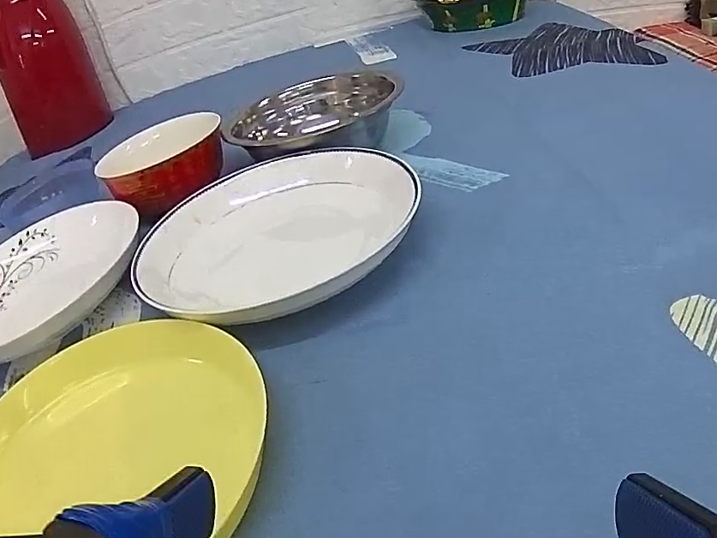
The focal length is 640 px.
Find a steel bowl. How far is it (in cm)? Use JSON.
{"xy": [316, 108], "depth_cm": 50.0}
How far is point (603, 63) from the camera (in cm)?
56.3
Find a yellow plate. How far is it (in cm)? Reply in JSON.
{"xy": [106, 421], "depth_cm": 28.9}
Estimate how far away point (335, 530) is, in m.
0.223
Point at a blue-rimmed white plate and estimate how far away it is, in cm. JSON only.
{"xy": [277, 236], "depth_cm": 39.0}
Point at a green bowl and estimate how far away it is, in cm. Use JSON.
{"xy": [475, 2], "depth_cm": 71.8}
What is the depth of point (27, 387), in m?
0.298
